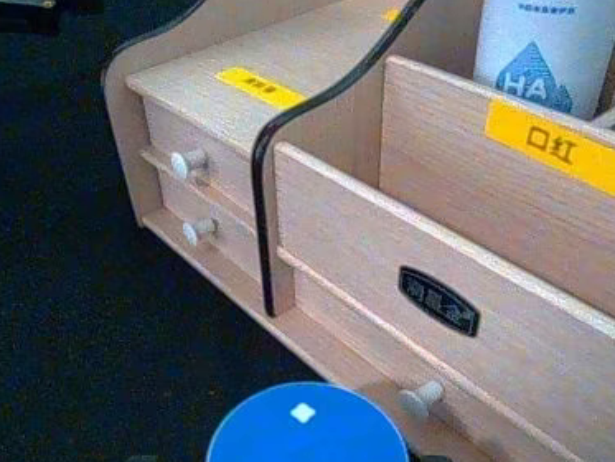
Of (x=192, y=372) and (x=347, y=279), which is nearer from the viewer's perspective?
(x=347, y=279)

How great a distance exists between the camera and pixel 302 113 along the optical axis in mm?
238

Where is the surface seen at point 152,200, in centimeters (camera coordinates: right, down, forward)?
(-8.3, -1.6, 34.4)

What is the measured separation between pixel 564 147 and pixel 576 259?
1.56 inches

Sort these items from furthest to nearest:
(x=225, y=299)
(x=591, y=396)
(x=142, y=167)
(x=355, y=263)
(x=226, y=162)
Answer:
(x=142, y=167)
(x=225, y=299)
(x=226, y=162)
(x=355, y=263)
(x=591, y=396)

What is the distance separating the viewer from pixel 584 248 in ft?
0.721

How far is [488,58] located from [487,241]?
2.61 inches

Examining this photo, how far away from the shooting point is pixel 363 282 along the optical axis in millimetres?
226

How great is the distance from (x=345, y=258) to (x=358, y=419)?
0.067 m

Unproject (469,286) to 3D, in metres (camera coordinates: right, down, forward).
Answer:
(0.045, 0.016, 0.186)

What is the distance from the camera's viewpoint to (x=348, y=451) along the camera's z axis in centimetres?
16.9

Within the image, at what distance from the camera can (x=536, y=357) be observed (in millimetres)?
177

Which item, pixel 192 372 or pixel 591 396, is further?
pixel 192 372

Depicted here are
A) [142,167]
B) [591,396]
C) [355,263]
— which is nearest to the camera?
[591,396]

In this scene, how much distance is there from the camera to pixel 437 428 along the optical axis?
0.232 m

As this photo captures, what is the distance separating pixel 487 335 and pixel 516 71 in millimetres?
95

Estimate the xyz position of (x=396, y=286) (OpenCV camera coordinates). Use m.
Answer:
(0.028, 0.018, 0.212)

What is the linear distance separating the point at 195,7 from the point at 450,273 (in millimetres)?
199

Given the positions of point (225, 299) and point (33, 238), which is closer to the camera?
point (225, 299)

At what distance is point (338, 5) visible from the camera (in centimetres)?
36.8

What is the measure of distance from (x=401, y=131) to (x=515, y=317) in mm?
107

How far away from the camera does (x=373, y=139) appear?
0.886ft

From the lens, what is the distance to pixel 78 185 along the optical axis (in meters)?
0.384
